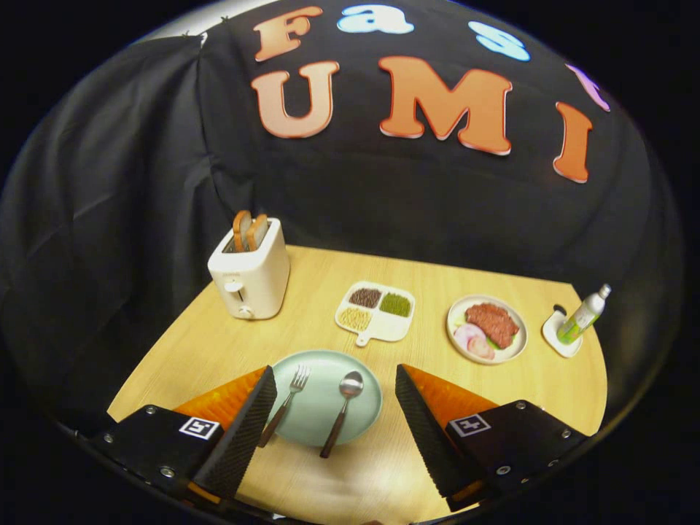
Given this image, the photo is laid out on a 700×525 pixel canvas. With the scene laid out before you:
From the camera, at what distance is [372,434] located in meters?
0.28

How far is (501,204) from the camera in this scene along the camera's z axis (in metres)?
0.60

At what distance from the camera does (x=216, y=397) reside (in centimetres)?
8.8

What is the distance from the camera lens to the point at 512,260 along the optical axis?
69.5cm

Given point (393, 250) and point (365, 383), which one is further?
point (393, 250)

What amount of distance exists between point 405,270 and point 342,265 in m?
0.19

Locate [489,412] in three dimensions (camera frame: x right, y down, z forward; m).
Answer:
(0.059, 0.069, 0.067)

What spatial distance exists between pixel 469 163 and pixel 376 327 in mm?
563

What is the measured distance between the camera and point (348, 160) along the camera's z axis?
0.68m

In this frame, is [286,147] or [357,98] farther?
[286,147]

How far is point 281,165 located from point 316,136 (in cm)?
18.4

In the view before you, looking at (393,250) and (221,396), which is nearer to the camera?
(221,396)

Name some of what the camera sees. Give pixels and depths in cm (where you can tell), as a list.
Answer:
- toaster (249, 277): 41.6 cm
- small bottle (582, 314)
- divided tray (375, 313): 51.0 cm
- wooden table (301, 292): 59.9 cm
- fork (285, 405): 31.0 cm
- pale green plate (323, 380): 36.8 cm

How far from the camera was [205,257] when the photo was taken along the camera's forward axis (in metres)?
0.91

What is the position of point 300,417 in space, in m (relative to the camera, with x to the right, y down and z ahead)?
(-0.076, 0.284, 0.300)

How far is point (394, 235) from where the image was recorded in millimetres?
798

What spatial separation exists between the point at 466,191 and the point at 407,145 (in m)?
0.23

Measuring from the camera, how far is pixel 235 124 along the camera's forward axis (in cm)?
66.7
